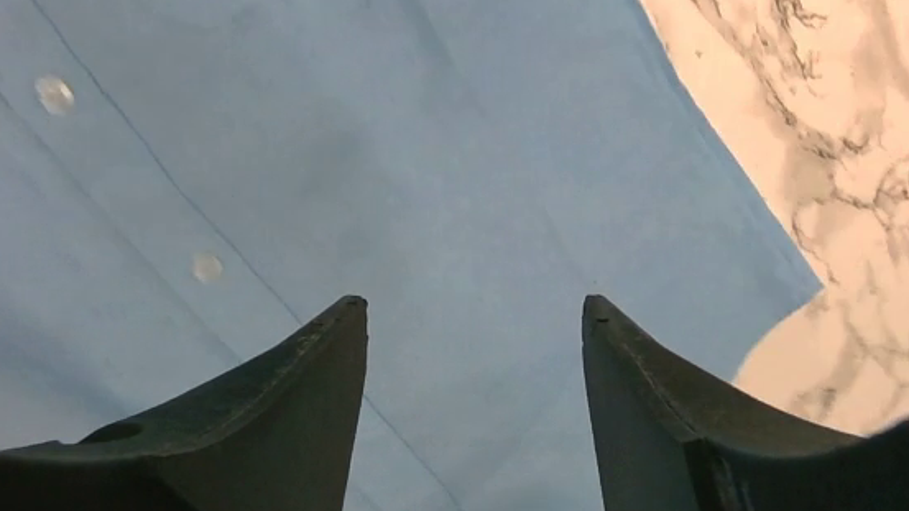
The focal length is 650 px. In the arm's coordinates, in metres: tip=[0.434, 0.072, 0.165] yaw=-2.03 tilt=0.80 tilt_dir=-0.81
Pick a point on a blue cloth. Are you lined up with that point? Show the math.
Blue cloth: at (360, 59)
Spot straight below the gripper: (371, 229)
Error right in the picture ≈ -0.002 m
Error up in the picture ≈ 0.075 m
Picture right, in the arm's axes = (cos(yaw), sin(yaw)) = (cos(-2.03), sin(-2.03)) = (-0.443, -0.896)
Picture up, in the arm's axes = (-sin(yaw), cos(yaw)) = (0.896, -0.443)
Move = error right × picture right + error up × picture up = -0.002 × (-0.443, -0.896) + 0.075 × (0.896, -0.443) = (0.068, -0.031) m
New position = tip + move = (0.434, 0.072) + (0.068, -0.031) = (0.502, 0.041) m
Distance to move = √(0.068² + (-0.031)²) = 0.075 m
Lined up (within 0.02 m)? 0.075 ≥ 0.02, so no
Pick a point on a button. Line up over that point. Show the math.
Button: at (55, 92)
Spot straight below the gripper: (371, 229)
Error right in the picture ≈ -0.120 m
Error up in the picture ≈ 0.059 m
Picture right, in the arm's axes = (cos(yaw), sin(yaw)) = (cos(-2.03), sin(-2.03)) = (-0.443, -0.896)
Picture up, in the arm's axes = (-sin(yaw), cos(yaw)) = (0.896, -0.443)
Move = error right × picture right + error up × picture up = -0.120 × (-0.443, -0.896) + 0.059 × (0.896, -0.443) = (0.106, 0.081) m
New position = tip + move = (0.434, 0.072) + (0.106, 0.081) = (0.540, 0.153) m
Distance to move = √(0.106² + 0.081²) = 0.133 m
Lined up already (within 0.02 m)? 0.133 ≥ 0.02, so no
